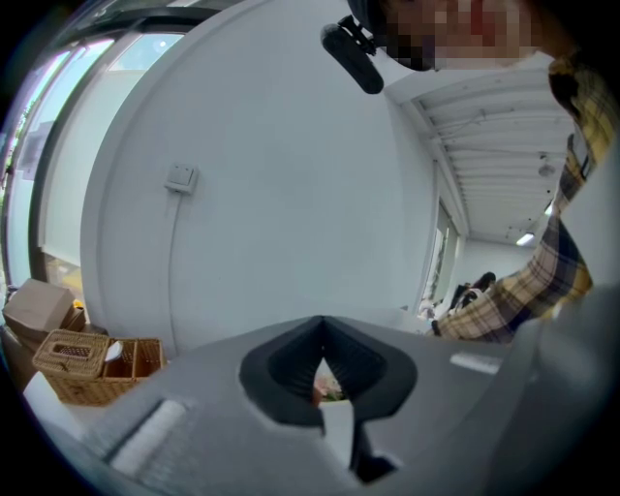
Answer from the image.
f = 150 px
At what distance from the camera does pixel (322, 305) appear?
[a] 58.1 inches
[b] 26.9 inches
b
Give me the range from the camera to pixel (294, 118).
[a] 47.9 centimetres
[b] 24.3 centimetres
a
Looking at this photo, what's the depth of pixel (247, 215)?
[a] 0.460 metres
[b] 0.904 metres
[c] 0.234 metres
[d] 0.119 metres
a
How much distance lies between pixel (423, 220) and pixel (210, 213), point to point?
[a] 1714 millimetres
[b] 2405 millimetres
a
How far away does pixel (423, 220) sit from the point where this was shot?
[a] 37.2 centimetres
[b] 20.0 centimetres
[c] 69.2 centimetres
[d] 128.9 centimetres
d
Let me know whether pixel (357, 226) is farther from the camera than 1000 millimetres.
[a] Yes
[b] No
b
